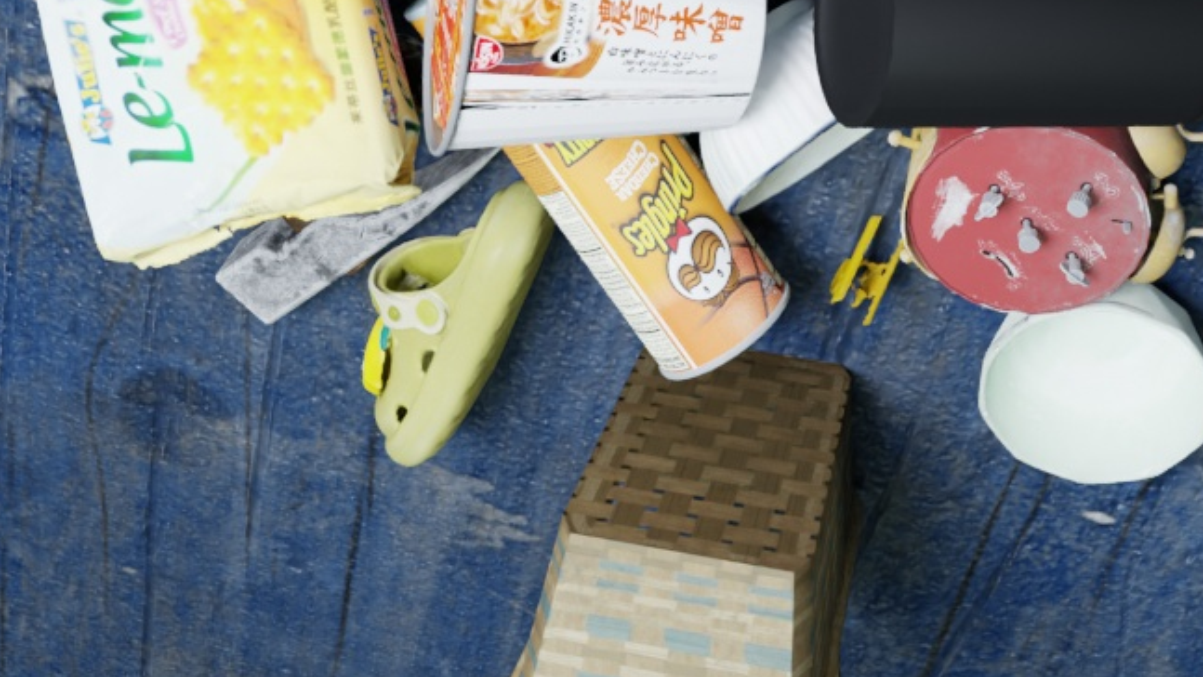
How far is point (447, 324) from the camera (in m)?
0.856
